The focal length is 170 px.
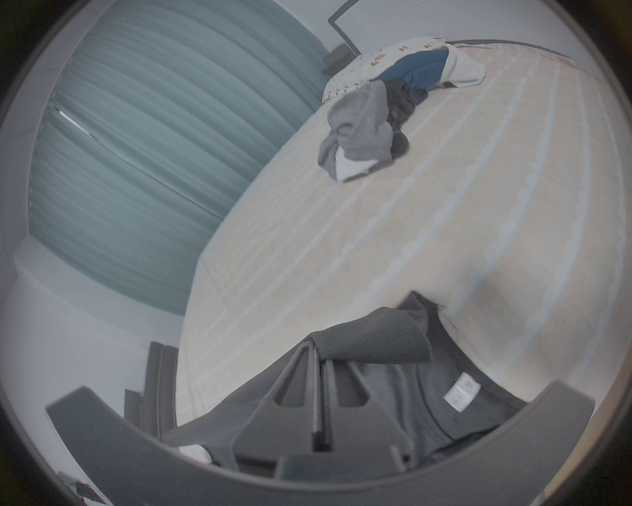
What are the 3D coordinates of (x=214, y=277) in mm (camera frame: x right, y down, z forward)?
(-451, 107, 685)

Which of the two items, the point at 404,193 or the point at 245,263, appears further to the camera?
the point at 245,263

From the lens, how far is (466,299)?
129 millimetres

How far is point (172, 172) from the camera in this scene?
1024 millimetres

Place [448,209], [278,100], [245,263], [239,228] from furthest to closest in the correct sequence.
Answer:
1. [278,100]
2. [239,228]
3. [245,263]
4. [448,209]

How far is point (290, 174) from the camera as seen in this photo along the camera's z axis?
597 mm

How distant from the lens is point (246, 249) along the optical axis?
543mm

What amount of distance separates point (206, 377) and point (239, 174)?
1.374 m

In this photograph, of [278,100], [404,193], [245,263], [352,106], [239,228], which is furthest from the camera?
[278,100]

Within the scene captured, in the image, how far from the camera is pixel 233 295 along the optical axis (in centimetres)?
45.8

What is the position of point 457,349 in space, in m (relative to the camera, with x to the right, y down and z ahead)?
(0.128, 0.086, 0.113)

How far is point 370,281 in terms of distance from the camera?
0.689 feet

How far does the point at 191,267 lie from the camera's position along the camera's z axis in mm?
1568

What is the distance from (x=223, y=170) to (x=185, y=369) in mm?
1348

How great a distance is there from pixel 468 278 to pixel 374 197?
18.5 centimetres

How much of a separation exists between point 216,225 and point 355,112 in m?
1.535

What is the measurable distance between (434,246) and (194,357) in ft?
2.562

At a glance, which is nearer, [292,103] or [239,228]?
[239,228]

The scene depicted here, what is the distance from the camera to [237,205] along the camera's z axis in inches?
42.32

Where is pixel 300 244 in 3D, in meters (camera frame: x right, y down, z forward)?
(-0.031, -0.018, 0.346)

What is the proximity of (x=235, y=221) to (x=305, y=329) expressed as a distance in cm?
80.5

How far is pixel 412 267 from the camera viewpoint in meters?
0.180

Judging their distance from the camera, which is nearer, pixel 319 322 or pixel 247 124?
pixel 319 322
